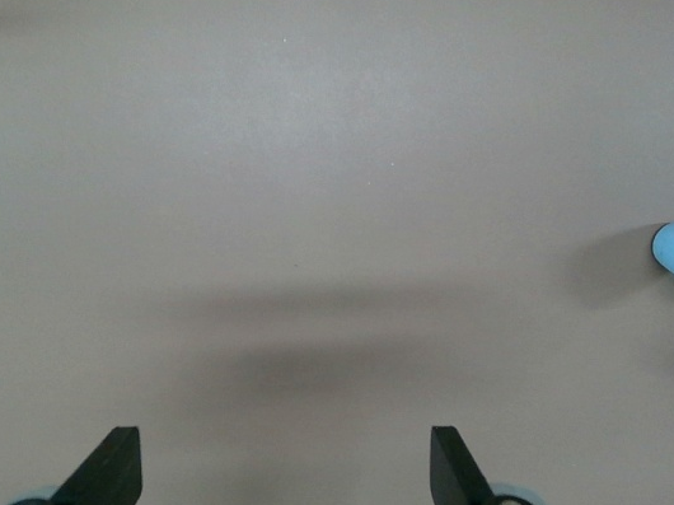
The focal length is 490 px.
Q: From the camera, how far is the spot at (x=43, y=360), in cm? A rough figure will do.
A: 56
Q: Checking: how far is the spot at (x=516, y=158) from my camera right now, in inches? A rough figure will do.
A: 22
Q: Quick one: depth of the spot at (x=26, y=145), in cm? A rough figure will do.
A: 52
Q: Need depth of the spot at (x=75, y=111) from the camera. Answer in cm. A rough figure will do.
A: 51
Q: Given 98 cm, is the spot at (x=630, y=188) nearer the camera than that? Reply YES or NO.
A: YES
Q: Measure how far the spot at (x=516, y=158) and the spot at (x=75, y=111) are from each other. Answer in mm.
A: 481
